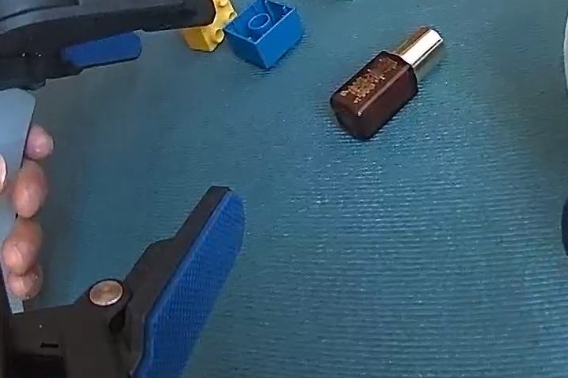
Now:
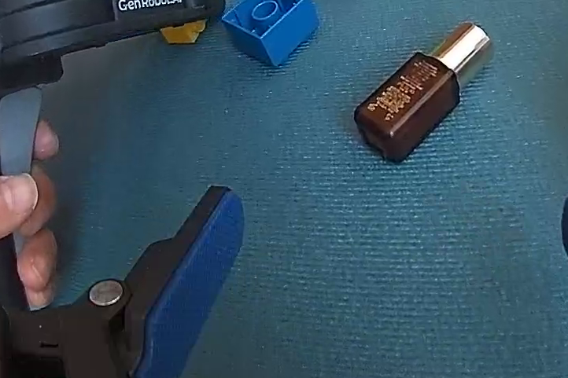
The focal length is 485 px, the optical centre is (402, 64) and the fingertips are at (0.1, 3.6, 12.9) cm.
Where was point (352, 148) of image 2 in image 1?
[328, 131]
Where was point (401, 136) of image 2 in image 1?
[368, 116]
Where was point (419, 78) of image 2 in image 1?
[382, 70]
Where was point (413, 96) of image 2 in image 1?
[377, 84]
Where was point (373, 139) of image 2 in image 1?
[345, 120]
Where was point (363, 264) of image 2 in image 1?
[337, 224]
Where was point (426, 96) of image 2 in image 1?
[388, 84]
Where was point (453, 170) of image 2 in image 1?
[411, 145]
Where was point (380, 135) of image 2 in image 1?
[350, 116]
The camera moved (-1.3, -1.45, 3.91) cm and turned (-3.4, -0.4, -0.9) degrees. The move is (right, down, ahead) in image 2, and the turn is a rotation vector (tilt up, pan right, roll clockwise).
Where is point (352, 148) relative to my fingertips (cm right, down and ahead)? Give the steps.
Match in image 1: (328, 131)
Lens distortion: small
With the camera's turn undone = (328, 131) rotated by (3.4, 0.4, 0.9) degrees = (331, 101)
Disparity in y = 101 - 148 = -47 px
Pixels from centre = 101 - 64 = 37 px
Depth = (focal length × move down - pixels from centre × move ahead) / disparity = (485 × (-1.45) - 37 × 3.91) / (-47) = (-703.25 - 144.67) / (-47) = -847.92 / (-47) = 18.0 cm
Right of the camera = (x - centre x) × depth / focal length = (352 - 402) × 18.0 / 485 = -1.9 cm
Down from the camera = (y - centre y) × depth / focal length = (148 - 64) × 18.0 / 485 = 3.1 cm
Offset = (right, down, depth) - fingertips = (-1.9, 3.1, 18.0) - (0.1, 3.6, 12.9) = (-2.0, -0.5, 5.1) cm
Is that point where the fingertips would close? no
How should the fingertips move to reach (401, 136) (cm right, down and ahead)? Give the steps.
Match in image 1: (368, 116)
Lens distortion: small
With the camera's turn undone = (368, 116) rotated by (3.4, 0.4, 0.9) degrees = (371, 87)
Disparity in y = 87 - 136 = -49 px
Pixels from centre = 87 - 64 = 23 px
Depth = (focal length × move down - pixels from centre × move ahead) / disparity = (485 × (-1.45) - 23 × 3.91) / (-49) = (-703.25 - 89.93) / (-49) = -793.18 / (-49) = 16.2 cm
Right of the camera = (x - centre x) × depth / focal length = (401 - 402) × 16.2 / 485 = 0.0 cm
Down from the camera = (y - centre y) × depth / focal length = (136 - 64) × 16.2 / 485 = 2.4 cm
Offset = (right, down, depth) - fingertips = (0.0, 2.4, 16.2) - (0.1, 3.6, 12.9) = (-0.1, -1.2, 3.3) cm
Is that point where the fingertips would close? no
